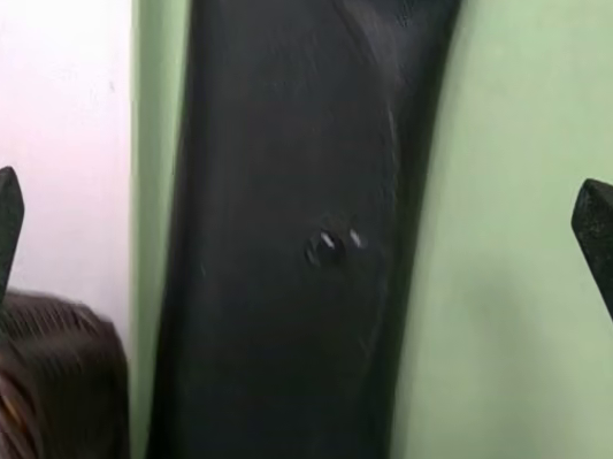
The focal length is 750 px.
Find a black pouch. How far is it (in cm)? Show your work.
Pixel: (321, 4)
Edges: (174, 205), (413, 242)
Span in the image = sqrt((413 - 174)^2 + (242 - 205)^2) = 242 px
Actual span: about 6.4 cm
Distance from the camera = focal length * actual span / span in the image = 750 * 6.4 / 242 = 19.8 cm
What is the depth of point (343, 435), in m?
0.199
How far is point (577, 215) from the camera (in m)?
0.121
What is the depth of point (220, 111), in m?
0.191
